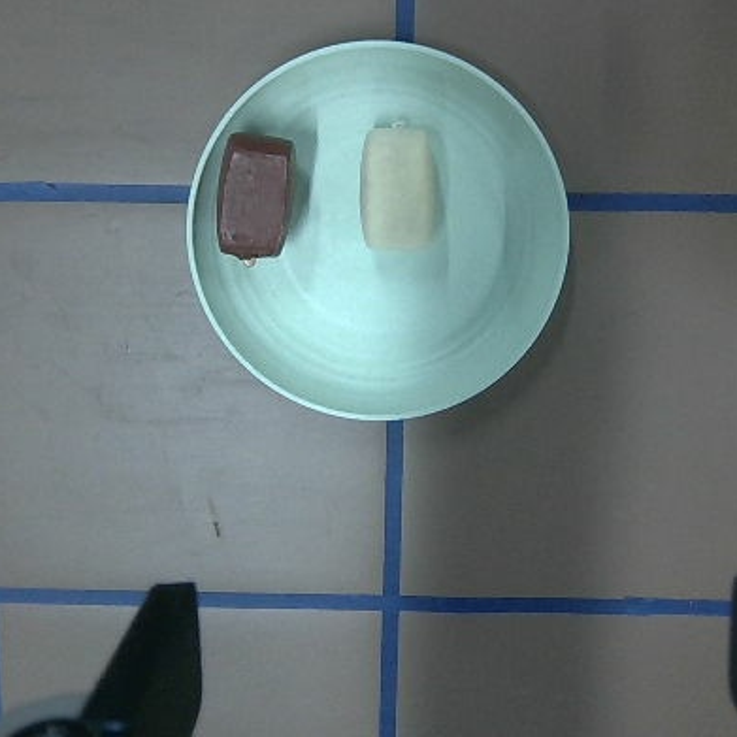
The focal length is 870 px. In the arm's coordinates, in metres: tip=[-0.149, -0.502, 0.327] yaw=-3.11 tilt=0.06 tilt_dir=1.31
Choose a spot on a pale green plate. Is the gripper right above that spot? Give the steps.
Pale green plate: pixel (362, 332)
Spot straight below the gripper: (423, 297)
Offset right in the image ≈ -0.035 m
Offset up in the image ≈ -0.020 m
Image right, in the arm's axes = (cos(yaw), sin(yaw)) = (cos(-3.11), sin(-3.11)) = (-1.000, -0.032)
Image up, in the arm's axes = (-sin(yaw), cos(yaw)) = (0.032, -1.000)
Move = offset right · image right + offset up · image up = -0.035 · (-1.000, -0.032) + (-0.020) · (0.032, -1.000) = (0.034, 0.021) m
Goal = tip + move = (-0.149, -0.502) + (0.034, 0.021) = (-0.115, -0.481) m
Distance to move = √(0.034² + 0.021²) = 0.040 m
Lined up (within 0.02 m)? 0.040 ≥ 0.02, so no
